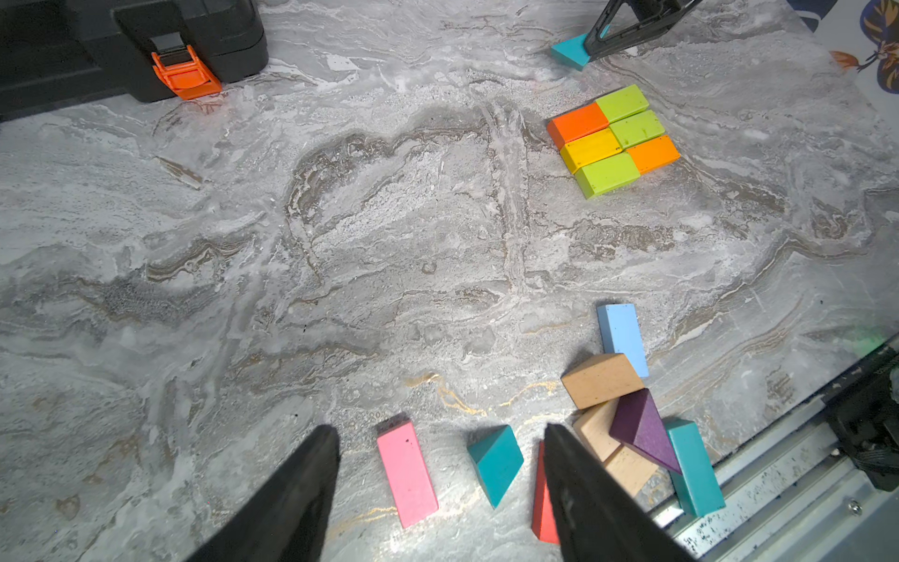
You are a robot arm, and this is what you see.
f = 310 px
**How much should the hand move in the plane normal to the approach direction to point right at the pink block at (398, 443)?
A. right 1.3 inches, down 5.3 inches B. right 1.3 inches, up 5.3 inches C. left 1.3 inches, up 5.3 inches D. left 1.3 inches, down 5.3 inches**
D

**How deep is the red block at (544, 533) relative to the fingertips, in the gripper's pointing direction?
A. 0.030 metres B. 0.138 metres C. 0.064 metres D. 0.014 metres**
C

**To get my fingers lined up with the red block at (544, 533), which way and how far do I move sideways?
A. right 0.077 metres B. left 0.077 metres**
A

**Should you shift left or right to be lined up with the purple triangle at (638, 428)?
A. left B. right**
B

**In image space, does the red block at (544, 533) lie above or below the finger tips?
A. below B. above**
A

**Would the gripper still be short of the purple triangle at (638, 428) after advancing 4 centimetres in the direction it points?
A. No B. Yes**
B

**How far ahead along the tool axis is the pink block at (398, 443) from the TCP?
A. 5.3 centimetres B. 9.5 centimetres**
B

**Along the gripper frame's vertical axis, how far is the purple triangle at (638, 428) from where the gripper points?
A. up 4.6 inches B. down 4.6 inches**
B

